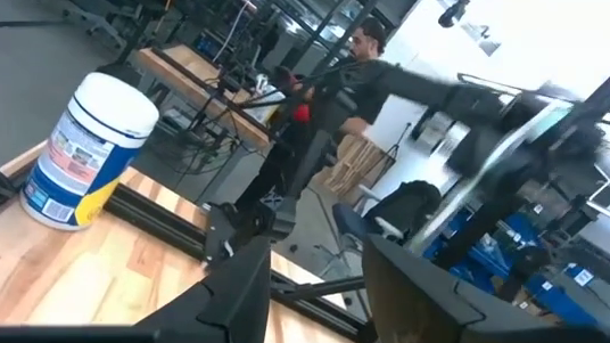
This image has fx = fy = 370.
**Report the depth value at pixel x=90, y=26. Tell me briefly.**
I'd estimate 4.06 m.

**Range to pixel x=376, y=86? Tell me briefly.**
0.62 m.

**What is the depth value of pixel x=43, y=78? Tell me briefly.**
Depth: 2.68 m.

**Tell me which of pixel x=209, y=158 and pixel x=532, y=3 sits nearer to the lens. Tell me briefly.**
It's pixel x=209, y=158.

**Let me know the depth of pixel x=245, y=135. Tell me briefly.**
It's about 1.87 m away.

